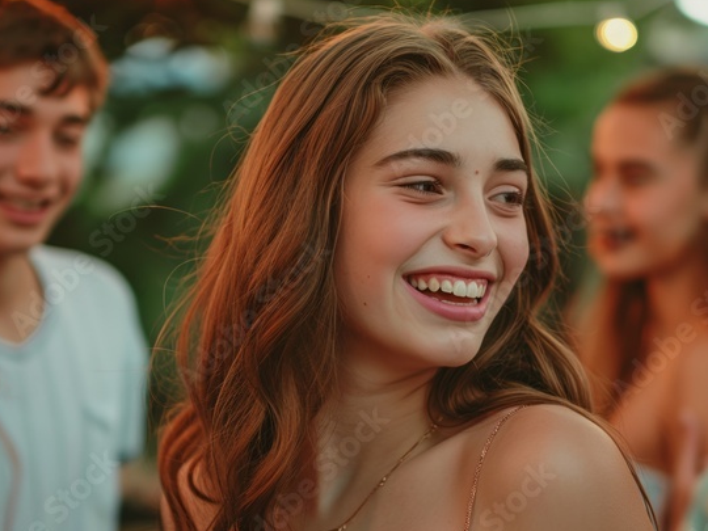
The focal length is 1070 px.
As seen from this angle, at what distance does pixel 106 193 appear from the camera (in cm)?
334

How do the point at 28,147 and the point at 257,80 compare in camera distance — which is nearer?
the point at 28,147

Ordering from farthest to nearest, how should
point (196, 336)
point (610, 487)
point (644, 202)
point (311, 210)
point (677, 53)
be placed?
point (677, 53), point (644, 202), point (196, 336), point (311, 210), point (610, 487)

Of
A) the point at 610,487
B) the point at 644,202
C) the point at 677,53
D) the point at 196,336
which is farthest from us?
the point at 677,53

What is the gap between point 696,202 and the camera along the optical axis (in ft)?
10.6

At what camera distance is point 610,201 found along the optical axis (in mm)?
3284

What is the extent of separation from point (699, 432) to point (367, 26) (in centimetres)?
169

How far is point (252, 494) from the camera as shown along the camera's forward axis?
6.23ft

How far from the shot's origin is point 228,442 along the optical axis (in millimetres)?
1985

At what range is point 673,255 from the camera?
325 cm

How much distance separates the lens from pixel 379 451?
1.96 metres

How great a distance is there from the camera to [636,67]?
3679 millimetres

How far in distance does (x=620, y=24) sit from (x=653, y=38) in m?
0.34

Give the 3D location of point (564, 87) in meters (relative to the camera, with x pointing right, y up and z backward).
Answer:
(0.70, 0.59, -3.55)

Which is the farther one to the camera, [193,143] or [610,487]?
[193,143]

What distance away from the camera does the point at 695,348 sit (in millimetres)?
3150

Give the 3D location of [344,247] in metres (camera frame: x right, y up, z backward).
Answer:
(-0.02, 0.03, -1.91)

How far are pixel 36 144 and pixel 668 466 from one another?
1985 millimetres

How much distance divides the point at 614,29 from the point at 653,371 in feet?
3.61

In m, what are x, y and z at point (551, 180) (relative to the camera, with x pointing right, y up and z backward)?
(0.68, 0.29, -3.69)

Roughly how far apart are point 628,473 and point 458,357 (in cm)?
35

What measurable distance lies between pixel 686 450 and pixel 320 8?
171cm

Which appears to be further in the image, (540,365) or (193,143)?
(193,143)
